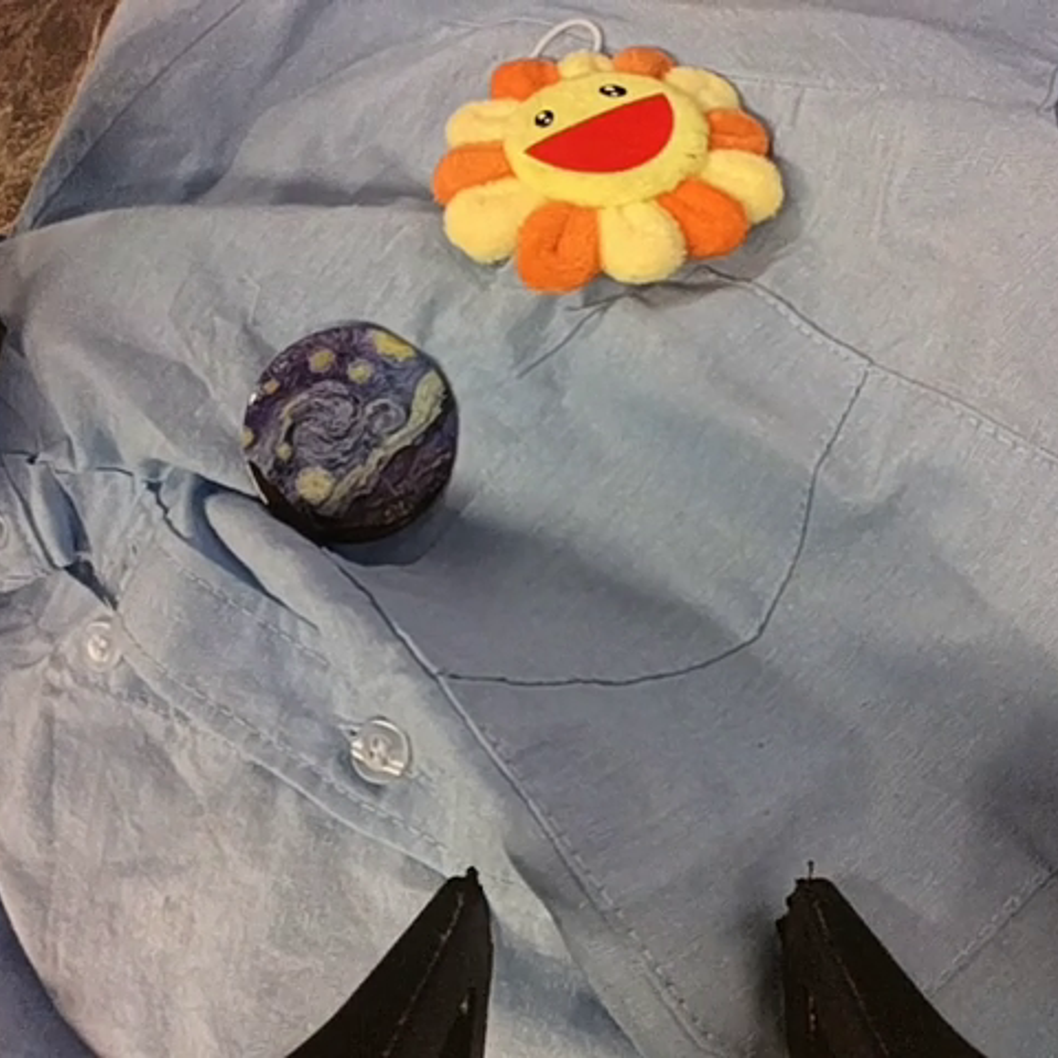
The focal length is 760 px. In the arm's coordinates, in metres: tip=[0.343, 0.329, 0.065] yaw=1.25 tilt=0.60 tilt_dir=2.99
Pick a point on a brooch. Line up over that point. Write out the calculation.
Brooch: pixel (609, 168)
Going straight down, the gripper lands at: (653, 880)
Offset right in the image: about -0.007 m
Offset up in the image: about 0.123 m
Image right, in the arm's axes = (cos(yaw), sin(yaw)) = (cos(1.25), sin(1.25)) = (0.315, 0.949)
Image up, in the arm's axes = (-sin(yaw), cos(yaw)) = (-0.949, 0.315)
Move = offset right * image right + offset up * image up = -0.007 * (0.315, 0.949) + 0.123 * (-0.949, 0.315) = (-0.119, 0.032) m
Goal = tip + move = (0.343, 0.329) + (-0.119, 0.032) = (0.224, 0.361) m
Distance to move = sqrt((-0.119)^2 + 0.032^2) = 0.123 m
Lined up before moving (within 0.02 m)? 0.123 >= 0.02, so no
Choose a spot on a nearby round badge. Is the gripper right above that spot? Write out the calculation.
Nearby round badge: pixel (353, 430)
Going straight down, the gripper lands at: (653, 880)
Offset right in the image: about -0.061 m
Offset up in the image: about 0.078 m
Image right, in the arm's axes = (cos(yaw), sin(yaw)) = (cos(1.25), sin(1.25)) = (0.315, 0.949)
Image up, in the arm's axes = (-sin(yaw), cos(yaw)) = (-0.949, 0.315)
Move = offset right * image right + offset up * image up = -0.061 * (0.315, 0.949) + 0.078 * (-0.949, 0.315) = (-0.093, -0.033) m
Goal = tip + move = (0.343, 0.329) + (-0.093, -0.033) = (0.250, 0.296) m
Distance to move = sqrt((-0.093)^2 + (-0.033)^2) = 0.099 m
Lined up (within 0.02 m)? 0.099 >= 0.02, so no
